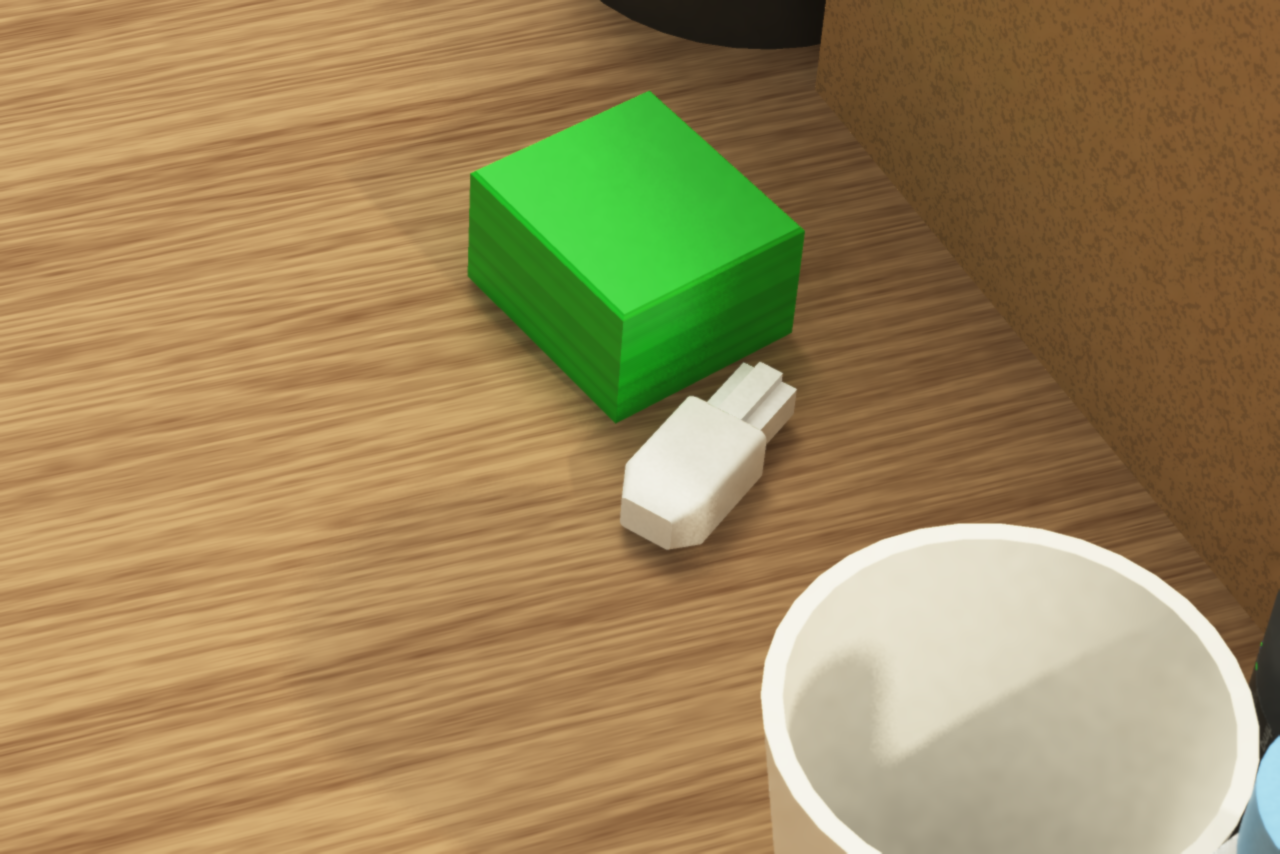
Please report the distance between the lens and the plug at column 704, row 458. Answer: The camera is 58.3 centimetres from the plug at column 704, row 458.
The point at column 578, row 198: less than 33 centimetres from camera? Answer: no
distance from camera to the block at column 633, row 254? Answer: Maybe 59.4 centimetres.
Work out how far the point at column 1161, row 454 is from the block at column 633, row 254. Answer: Straight line: 10.3 centimetres.
